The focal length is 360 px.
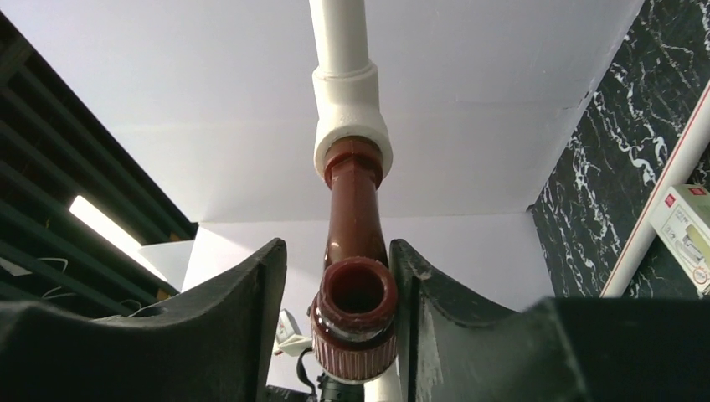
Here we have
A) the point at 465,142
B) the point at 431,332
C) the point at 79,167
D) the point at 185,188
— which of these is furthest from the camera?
the point at 79,167

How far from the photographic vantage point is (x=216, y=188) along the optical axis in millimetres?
929

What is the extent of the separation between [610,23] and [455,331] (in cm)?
66.8

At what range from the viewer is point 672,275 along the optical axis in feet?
1.500

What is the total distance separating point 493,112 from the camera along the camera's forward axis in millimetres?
690

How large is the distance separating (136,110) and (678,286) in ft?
3.049

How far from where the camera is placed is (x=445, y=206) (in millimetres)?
971

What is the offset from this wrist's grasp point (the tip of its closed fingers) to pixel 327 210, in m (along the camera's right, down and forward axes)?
(-0.069, -0.001, 0.855)

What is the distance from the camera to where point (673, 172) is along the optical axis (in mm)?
421

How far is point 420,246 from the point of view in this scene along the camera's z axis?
970 millimetres

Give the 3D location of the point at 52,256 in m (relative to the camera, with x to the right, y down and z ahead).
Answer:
(-1.839, 0.315, 2.175)

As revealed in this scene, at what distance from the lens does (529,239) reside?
0.953 metres

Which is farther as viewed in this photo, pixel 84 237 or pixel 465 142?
pixel 84 237

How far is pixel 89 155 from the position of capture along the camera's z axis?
2.421m

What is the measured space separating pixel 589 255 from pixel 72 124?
2.802 meters

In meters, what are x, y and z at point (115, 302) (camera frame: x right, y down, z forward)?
(-1.641, 0.670, 2.459)

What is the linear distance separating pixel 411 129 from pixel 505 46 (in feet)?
0.751

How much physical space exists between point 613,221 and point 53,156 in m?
2.877

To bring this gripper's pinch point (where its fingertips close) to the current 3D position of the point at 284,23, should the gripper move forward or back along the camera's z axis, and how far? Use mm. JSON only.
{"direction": "forward", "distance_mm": 408}

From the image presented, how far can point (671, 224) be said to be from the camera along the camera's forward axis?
405 mm

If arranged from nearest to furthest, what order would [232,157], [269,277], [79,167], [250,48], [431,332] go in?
[431,332], [269,277], [250,48], [232,157], [79,167]

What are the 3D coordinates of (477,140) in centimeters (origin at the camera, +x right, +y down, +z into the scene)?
(25.4, -13.4, 75.5)

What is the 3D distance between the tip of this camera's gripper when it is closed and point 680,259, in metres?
0.434

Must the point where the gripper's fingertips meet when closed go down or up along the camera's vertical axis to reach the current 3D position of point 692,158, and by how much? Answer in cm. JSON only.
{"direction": "up", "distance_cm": 6.9}

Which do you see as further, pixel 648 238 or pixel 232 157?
pixel 232 157

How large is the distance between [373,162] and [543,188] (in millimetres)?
810
